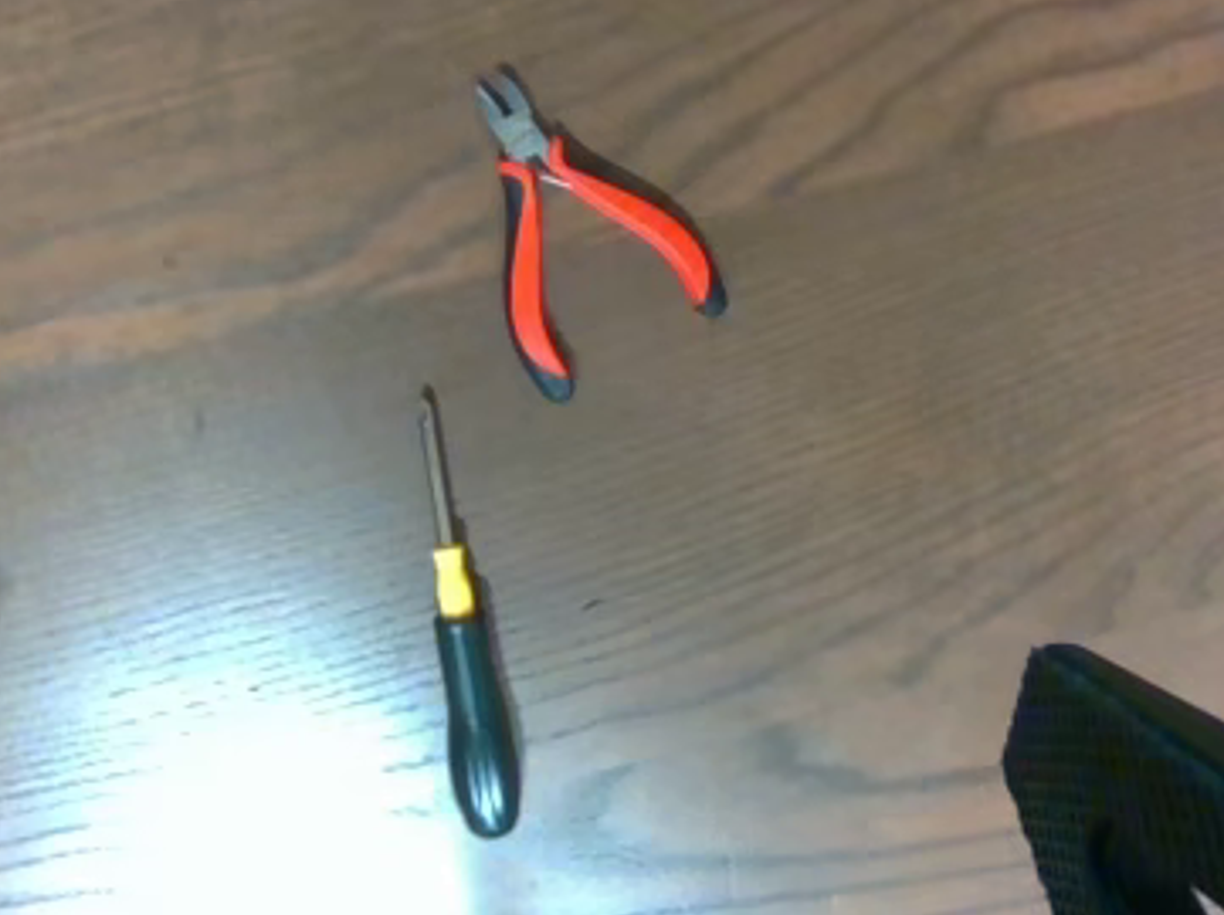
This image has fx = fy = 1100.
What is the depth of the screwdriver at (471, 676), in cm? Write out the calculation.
Physical size ≈ 15.4 cm
Edges: (430, 387), (494, 836)
Size in pixels = √((494 - 430)² + (836 - 387)²) = 454 px
Depth = focal length × physical size / size in pixels = 1100 × 15.4 / 454 = 37.3 cm
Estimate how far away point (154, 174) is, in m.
0.370
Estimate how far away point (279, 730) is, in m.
0.380
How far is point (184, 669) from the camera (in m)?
0.378
